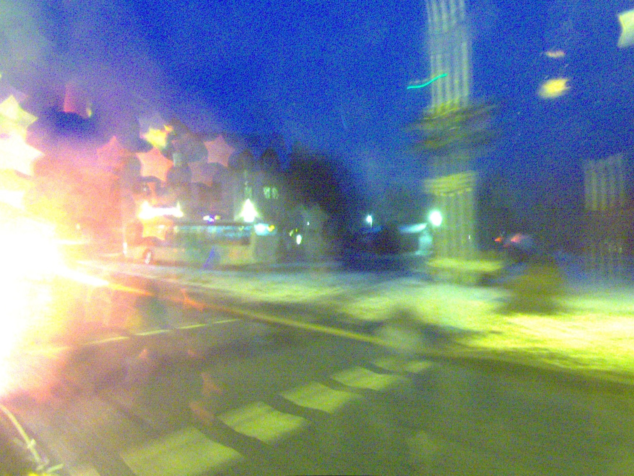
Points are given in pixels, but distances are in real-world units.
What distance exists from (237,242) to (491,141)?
20.4 metres

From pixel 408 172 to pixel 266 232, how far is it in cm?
1894

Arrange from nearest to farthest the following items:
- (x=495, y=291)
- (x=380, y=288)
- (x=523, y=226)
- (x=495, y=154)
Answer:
1. (x=495, y=154)
2. (x=495, y=291)
3. (x=380, y=288)
4. (x=523, y=226)

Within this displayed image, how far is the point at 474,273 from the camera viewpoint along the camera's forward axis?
566 inches

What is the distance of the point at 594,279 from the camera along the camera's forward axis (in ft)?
50.8

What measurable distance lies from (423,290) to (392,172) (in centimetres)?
664

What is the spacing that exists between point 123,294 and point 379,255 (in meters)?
36.3

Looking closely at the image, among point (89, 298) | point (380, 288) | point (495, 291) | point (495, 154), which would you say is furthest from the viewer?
point (380, 288)

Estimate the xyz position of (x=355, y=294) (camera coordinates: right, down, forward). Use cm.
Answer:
(107, 152, 1085)

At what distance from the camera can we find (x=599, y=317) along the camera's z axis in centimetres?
675

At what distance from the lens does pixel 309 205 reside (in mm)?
28722

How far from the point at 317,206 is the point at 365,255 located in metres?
17.7

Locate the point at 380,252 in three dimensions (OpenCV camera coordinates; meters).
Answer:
(7.59, 1.62, 46.79)

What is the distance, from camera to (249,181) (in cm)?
4912

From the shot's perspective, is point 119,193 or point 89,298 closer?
point 89,298

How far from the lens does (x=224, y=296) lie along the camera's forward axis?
10.3 meters

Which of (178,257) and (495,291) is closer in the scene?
(495,291)

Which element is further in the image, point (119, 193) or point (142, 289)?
point (119, 193)

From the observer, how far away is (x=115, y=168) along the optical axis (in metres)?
44.8

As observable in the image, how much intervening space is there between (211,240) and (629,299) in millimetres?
21505

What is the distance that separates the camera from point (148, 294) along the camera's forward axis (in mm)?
11741

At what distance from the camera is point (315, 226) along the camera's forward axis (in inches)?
1189

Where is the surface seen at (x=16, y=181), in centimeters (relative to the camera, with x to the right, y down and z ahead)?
(-5622, -1025, 7712)
